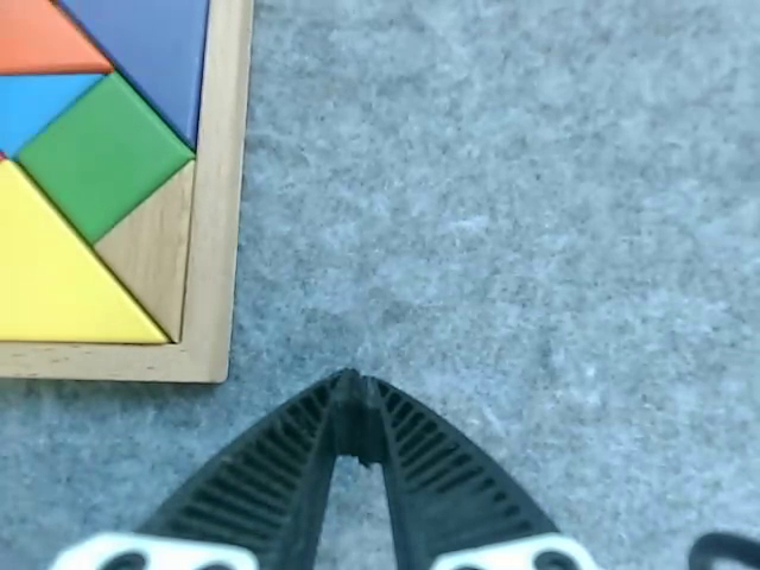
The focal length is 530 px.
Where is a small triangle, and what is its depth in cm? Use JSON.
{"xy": [32, 100], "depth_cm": 14.5}
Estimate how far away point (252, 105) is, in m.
0.153
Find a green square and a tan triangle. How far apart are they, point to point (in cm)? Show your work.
Green square: at (107, 153), depth ≈ 14.2 cm
Tan triangle: at (144, 249), depth ≈ 13.8 cm
Difference in the image plane ≈ 2.8 cm
Depth difference = 14.2 - 13.8 = 0.4 cm
Straight-line distance = sqrt(difference in the image plane^2 + depth difference^2) = sqrt(2.8^2 + 0.4^2) = 2.8 cm
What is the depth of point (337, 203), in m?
0.147
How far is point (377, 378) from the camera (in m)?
0.130
